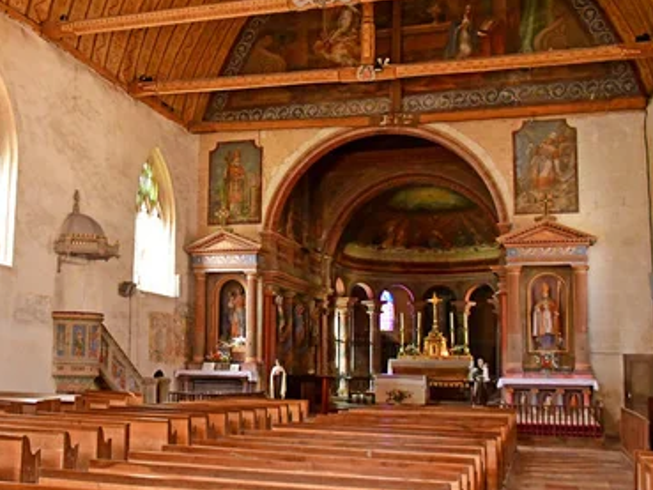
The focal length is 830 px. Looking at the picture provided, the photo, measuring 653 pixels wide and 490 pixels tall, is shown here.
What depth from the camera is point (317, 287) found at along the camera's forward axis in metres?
23.3

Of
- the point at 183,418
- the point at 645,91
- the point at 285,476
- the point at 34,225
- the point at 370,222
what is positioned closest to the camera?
the point at 285,476

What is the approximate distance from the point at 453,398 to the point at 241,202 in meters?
9.24

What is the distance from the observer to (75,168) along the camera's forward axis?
14.2m

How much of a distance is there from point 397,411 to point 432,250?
1798 centimetres

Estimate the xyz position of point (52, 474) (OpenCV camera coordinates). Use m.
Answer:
(-1.22, 1.03, 3.63)

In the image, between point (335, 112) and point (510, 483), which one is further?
point (335, 112)

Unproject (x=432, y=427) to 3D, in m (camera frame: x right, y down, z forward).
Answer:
(1.04, 1.81, 8.40)

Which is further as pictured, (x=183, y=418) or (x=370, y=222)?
(x=370, y=222)

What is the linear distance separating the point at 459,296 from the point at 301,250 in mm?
9470

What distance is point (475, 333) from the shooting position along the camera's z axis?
30488 millimetres

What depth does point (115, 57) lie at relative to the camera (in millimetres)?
15453

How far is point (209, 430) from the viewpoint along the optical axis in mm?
7896

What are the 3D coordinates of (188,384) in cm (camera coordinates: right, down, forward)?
(-296, 301, 1772)

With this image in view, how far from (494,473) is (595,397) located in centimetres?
1014

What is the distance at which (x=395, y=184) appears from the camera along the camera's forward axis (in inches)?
942

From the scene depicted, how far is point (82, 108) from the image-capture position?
14.5 m

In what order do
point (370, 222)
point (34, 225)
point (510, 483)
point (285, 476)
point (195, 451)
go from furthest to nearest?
point (370, 222) > point (34, 225) > point (510, 483) > point (195, 451) > point (285, 476)

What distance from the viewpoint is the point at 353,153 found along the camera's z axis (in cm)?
2355

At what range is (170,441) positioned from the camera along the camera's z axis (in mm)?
6534

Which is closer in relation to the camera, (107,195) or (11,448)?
(11,448)

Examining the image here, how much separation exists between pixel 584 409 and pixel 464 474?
12269 mm

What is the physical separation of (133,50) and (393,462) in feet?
41.7
